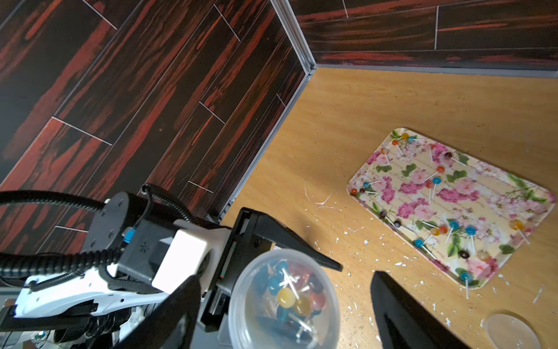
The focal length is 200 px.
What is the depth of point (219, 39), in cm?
59.0
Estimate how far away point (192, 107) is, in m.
0.603
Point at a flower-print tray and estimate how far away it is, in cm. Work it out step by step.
Position in the image: (481, 197)
Opposite edges: (410, 244), (480, 160)
Apparent size = √((480 − 410)² + (244 − 160)²) = 109 px
True size ≈ 21.5 cm
Depth = focal length × true size / apparent size = 200 × 21.5 / 109 = 39.4 cm
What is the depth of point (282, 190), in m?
0.642
